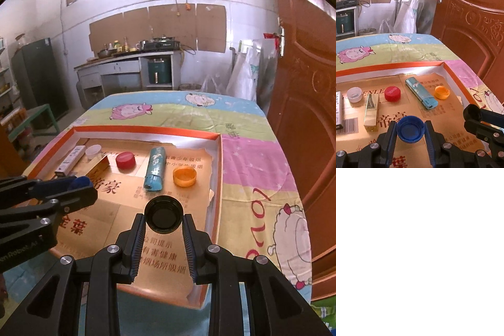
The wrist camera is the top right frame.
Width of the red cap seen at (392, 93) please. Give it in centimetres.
Approx. 3.0 centimetres.

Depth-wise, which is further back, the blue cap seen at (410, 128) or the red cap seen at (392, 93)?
The red cap.

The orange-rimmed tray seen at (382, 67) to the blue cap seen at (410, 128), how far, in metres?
Approx. 0.152 metres.

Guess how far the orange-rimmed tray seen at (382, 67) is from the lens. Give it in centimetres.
Approx. 22.6 centimetres.

